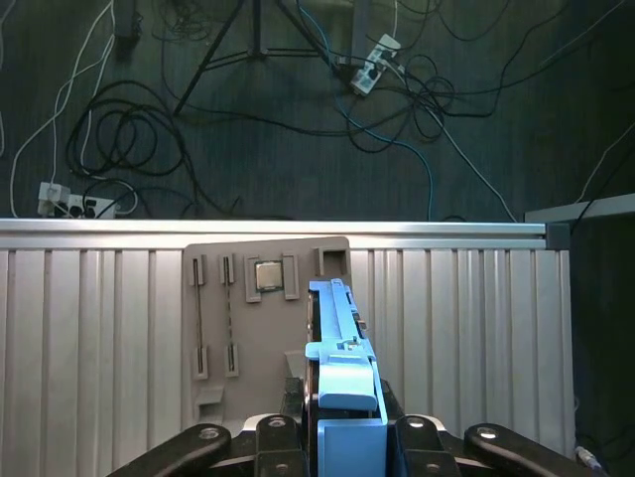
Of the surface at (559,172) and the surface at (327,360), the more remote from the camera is the surface at (559,172).
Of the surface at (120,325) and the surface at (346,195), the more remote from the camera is the surface at (346,195).
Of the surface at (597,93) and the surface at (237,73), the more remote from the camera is the surface at (597,93).
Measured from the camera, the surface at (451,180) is 1.47 meters away.
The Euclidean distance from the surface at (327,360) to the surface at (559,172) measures 1.74 meters.
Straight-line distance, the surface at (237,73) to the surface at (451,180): 0.87 meters.
